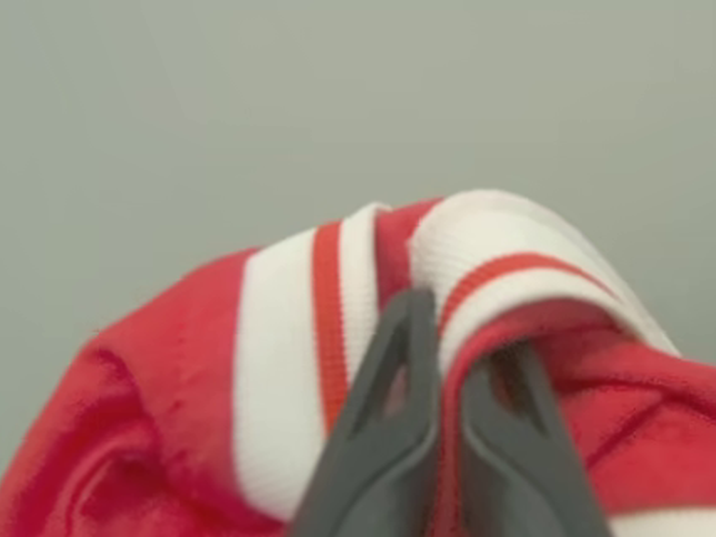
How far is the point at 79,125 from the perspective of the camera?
1.832 ft

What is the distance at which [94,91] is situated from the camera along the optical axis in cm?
55.0

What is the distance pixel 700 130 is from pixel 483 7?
0.653ft

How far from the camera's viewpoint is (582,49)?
574mm

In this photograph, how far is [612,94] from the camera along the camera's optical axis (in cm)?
59.2

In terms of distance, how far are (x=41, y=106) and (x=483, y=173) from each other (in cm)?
30.7

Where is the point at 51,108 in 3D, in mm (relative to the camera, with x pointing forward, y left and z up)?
(551, 200, 105)

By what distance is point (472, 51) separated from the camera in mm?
567

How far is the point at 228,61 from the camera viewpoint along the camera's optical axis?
55.2cm

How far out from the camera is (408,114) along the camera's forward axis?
581mm

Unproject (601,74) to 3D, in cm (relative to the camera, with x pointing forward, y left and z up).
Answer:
(58.5, -17.8, 14.2)

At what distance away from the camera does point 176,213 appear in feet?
1.941

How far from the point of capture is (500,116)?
589 mm

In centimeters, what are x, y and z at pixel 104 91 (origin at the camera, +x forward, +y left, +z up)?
(55.1, 16.5, 11.7)
